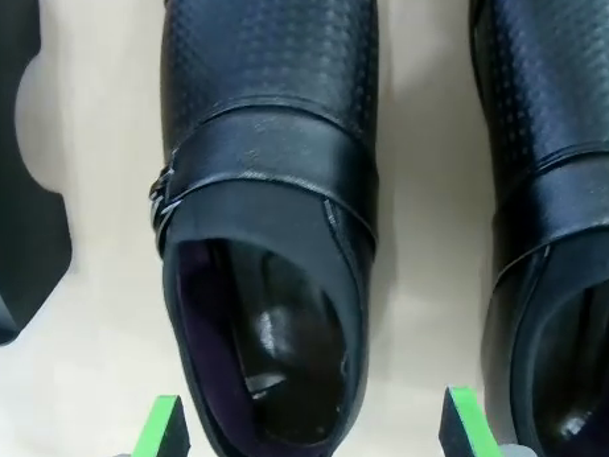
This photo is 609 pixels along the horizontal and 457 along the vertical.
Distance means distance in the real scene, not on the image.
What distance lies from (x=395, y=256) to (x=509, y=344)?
88 millimetres

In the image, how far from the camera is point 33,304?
0.219m

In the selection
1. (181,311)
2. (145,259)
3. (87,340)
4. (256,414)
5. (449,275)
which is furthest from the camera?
(87,340)

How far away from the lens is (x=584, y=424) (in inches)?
6.85

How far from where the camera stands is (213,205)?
12.5 centimetres

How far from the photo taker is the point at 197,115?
0.147 metres

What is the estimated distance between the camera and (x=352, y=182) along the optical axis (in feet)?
0.454

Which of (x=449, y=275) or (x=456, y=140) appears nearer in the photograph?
(x=456, y=140)

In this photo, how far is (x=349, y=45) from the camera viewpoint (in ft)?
0.496

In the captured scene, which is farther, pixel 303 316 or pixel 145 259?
pixel 145 259

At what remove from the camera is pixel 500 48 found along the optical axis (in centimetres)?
15.9

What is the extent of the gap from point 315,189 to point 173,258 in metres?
0.047

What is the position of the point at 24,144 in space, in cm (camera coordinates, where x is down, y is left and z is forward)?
(-5.0, 15.8, 23.8)

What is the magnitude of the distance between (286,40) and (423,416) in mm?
214

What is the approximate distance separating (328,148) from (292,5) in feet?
0.176

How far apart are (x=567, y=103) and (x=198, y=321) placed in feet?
0.476

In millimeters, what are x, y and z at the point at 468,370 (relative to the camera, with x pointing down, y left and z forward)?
(76, -89, 242)

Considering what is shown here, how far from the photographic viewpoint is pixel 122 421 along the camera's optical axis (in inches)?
11.61

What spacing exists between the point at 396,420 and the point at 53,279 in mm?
210

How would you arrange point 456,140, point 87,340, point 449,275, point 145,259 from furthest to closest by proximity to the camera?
point 87,340 → point 145,259 → point 449,275 → point 456,140

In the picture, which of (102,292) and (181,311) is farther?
(102,292)

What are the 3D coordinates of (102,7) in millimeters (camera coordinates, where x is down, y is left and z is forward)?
(-112, 100, 208)

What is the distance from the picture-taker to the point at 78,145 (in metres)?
0.234
